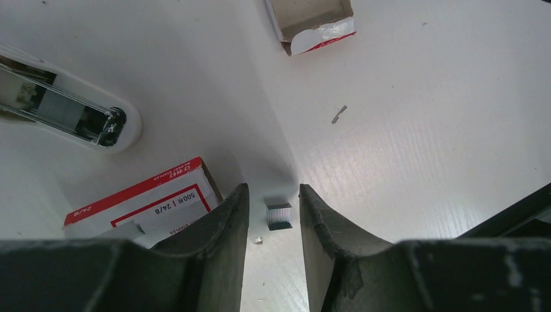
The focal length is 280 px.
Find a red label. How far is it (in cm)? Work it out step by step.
Position in the image: (175, 172)
Edges: (64, 221), (201, 161)
Span in pixels = sqrt((201 - 64)**2 + (221 - 161)**2) = 150 px
Actual span ~ 6.8 cm
Distance = focal length * actual span / span in pixels = 280 * 6.8 / 150 = 12.7 cm
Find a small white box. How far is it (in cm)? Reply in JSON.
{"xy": [144, 214], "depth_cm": 12.9}
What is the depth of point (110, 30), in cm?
12.6
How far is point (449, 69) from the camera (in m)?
0.164
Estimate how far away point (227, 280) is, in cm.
7.9
